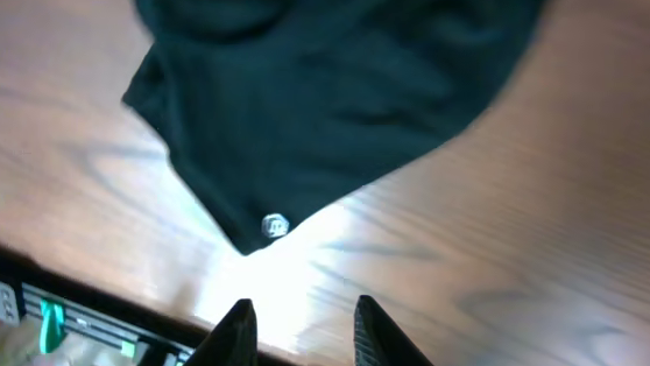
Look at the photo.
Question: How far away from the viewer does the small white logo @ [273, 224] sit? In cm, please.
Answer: 28.7 cm

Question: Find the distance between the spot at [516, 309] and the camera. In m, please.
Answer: 0.309 m

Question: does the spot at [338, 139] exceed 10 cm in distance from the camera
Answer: Yep

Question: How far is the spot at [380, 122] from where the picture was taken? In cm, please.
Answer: 23.7 cm

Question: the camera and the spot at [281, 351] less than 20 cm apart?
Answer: Nope

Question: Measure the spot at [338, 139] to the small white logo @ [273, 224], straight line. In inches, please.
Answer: 3.4 in

